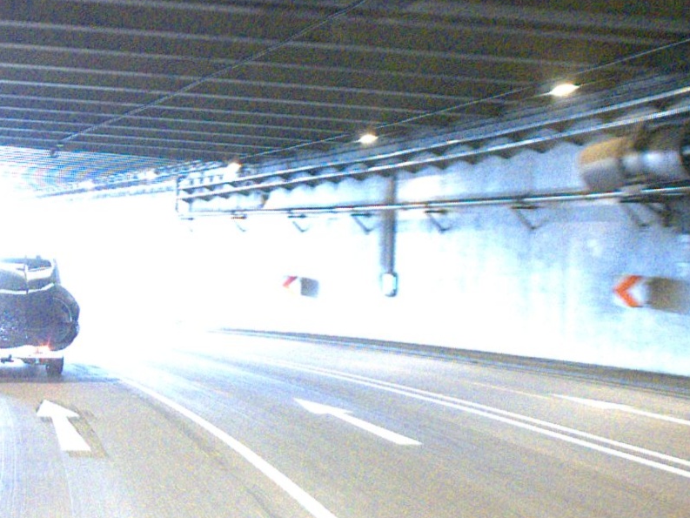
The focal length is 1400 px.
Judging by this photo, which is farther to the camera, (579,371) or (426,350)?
(426,350)

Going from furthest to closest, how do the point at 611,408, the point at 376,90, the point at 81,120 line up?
the point at 81,120 > the point at 376,90 > the point at 611,408

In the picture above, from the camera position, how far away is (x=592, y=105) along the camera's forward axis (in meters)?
25.9

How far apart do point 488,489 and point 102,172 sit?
3928 cm

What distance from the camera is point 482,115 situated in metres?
29.4

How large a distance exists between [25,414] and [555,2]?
8356 mm

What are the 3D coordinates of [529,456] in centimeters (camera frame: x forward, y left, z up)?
(1257, -161, -166)

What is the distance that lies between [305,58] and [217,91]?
4285mm

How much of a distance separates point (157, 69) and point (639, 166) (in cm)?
835

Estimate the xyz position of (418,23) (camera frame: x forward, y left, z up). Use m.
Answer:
(19.43, -1.00, 3.07)

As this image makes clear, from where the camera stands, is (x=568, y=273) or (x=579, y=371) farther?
(x=568, y=273)

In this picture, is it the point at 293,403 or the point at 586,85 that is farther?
the point at 586,85

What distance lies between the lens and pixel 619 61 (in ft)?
72.1

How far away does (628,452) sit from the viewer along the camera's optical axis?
12.9 meters

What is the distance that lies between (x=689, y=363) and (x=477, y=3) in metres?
7.43

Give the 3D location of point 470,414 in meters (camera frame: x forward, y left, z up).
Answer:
(16.04, -1.40, -1.68)

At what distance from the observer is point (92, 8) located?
20.1 m

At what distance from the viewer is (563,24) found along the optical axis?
19857 mm

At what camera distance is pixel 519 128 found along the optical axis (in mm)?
27806

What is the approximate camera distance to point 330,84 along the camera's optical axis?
25742mm

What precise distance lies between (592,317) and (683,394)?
682 cm

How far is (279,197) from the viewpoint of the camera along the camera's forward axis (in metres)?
40.4

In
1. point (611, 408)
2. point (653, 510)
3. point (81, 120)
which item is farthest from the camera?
point (81, 120)
